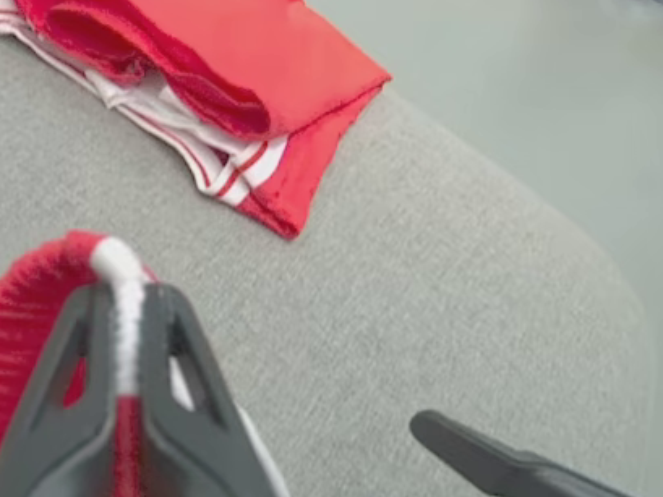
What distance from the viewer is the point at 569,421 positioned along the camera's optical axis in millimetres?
411

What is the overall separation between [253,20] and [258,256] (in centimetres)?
16.5

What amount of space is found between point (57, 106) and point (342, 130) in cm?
16.3

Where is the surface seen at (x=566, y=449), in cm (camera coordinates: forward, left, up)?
(39.4, -10.2, -9.1)

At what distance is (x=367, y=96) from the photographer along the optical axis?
0.504m

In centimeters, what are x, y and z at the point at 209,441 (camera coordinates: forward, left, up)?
(7.9, 1.2, -1.9)

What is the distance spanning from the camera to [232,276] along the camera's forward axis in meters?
0.343

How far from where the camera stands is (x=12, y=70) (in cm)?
36.6

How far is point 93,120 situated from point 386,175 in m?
0.171

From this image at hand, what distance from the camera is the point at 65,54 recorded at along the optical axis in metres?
0.377

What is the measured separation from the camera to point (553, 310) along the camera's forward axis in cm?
46.4

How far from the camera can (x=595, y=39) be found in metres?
1.963

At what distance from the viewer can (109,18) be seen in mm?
366

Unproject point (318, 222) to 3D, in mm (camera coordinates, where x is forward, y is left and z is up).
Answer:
(401, 7, 13)

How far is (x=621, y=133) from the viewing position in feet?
5.619

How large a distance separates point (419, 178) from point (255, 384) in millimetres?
208

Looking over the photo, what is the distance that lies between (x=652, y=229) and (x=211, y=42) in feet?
4.159

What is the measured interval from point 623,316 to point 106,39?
0.328 metres
